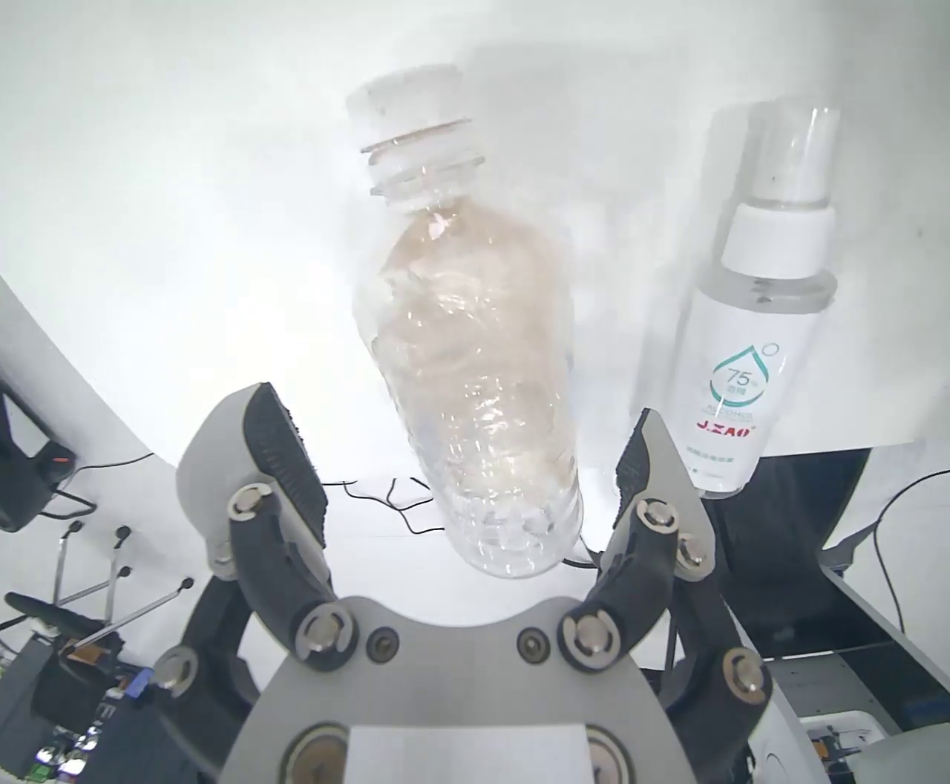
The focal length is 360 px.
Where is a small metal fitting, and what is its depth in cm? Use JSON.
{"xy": [246, 502], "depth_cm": 8.3}
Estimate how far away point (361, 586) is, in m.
1.598
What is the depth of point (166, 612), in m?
2.205
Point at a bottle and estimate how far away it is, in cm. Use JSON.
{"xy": [757, 309], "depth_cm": 10.3}
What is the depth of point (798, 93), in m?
0.094
